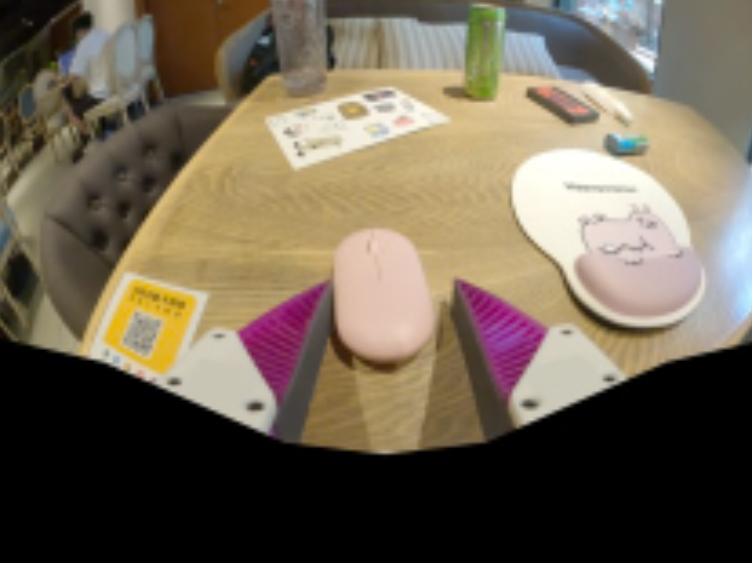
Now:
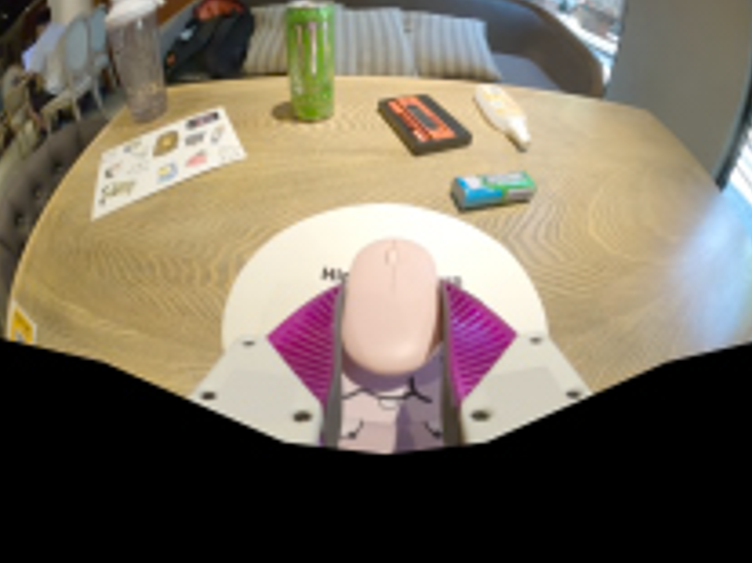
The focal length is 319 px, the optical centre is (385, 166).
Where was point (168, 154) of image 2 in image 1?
[363, 118]
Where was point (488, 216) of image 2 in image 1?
[630, 159]
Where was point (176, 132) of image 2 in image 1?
[357, 103]
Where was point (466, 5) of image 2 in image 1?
[526, 21]
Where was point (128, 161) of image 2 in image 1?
[313, 123]
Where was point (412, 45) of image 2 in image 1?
hidden
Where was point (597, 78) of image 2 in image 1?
[644, 85]
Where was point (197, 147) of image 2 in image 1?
[395, 113]
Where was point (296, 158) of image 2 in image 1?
[492, 122]
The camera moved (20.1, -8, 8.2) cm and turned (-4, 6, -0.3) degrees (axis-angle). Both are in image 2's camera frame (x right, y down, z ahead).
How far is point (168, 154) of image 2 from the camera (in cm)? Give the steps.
Match in image 1: (363, 118)
Lens distortion: too large to triangulate
Depth ~ 33.2 cm
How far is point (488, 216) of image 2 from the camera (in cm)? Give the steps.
Match in image 1: (630, 159)
Lens distortion: too large to triangulate
Depth ~ 29.1 cm
